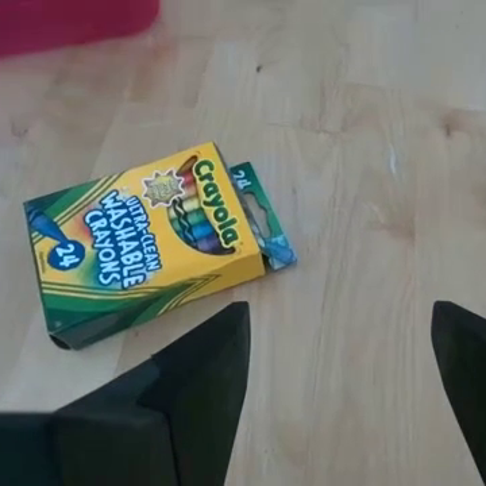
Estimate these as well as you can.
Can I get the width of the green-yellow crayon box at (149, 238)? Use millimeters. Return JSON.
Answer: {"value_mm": 73}
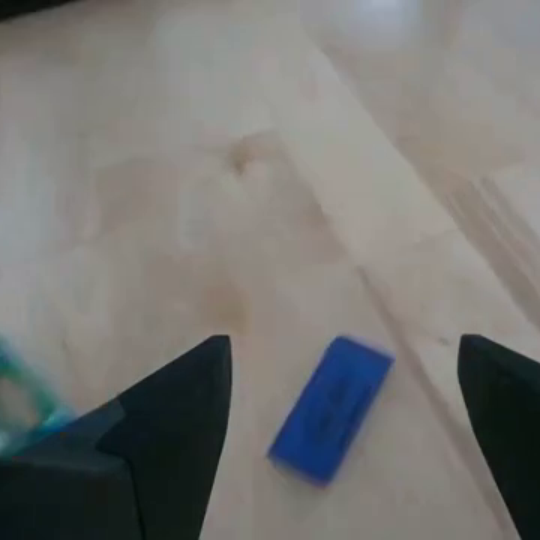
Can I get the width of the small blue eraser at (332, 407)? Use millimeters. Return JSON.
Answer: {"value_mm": 21}
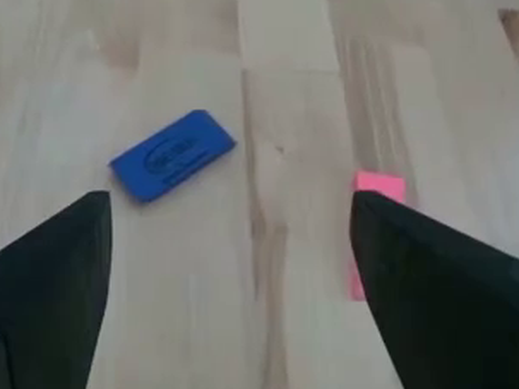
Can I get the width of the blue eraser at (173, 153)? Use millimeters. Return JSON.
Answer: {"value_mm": 22}
